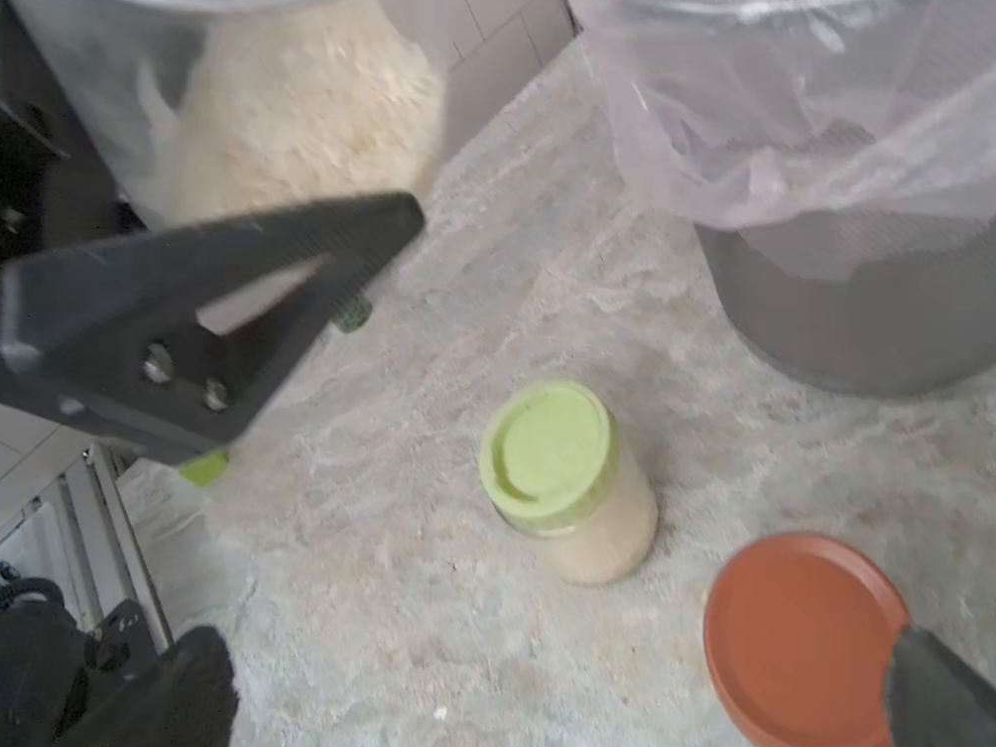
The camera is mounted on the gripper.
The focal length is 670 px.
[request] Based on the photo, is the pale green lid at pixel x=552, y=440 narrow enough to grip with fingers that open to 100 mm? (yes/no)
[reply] yes
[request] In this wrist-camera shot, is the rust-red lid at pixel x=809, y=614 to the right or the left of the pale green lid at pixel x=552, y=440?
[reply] right
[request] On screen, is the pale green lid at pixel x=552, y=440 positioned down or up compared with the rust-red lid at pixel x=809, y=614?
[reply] up
